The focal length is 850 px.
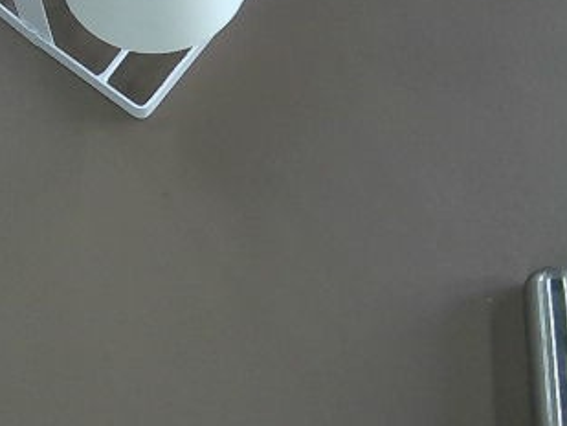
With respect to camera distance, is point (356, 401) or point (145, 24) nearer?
point (145, 24)

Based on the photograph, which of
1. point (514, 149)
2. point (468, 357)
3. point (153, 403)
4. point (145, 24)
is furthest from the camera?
point (514, 149)

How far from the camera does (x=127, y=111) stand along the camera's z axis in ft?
1.33

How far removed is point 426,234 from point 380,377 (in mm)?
71

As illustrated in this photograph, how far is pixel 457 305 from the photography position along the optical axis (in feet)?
1.34

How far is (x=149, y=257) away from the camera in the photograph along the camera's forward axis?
1.292ft

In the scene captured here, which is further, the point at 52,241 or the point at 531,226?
the point at 531,226

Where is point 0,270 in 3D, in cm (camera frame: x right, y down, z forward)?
(-13.0, 2.7, 38.2)

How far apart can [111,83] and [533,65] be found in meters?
0.21

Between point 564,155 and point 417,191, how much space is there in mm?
76

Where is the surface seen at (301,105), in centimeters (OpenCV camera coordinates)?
(0.9, -5.3, 42.2)

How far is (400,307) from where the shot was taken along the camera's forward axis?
0.41 metres

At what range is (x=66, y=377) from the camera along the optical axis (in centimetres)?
37.5

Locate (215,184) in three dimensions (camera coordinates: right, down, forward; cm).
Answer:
(-3.2, -1.4, 40.7)

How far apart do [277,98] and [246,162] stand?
37mm

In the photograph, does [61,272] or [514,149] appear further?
[514,149]

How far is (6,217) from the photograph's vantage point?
38.8cm

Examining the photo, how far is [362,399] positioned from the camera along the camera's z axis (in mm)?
393

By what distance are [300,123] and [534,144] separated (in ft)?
0.38

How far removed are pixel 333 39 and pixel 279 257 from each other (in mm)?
115

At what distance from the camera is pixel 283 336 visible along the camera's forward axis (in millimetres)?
394

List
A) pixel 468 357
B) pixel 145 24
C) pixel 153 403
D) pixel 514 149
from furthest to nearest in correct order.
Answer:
pixel 514 149, pixel 468 357, pixel 153 403, pixel 145 24

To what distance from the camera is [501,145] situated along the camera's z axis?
1.418 ft
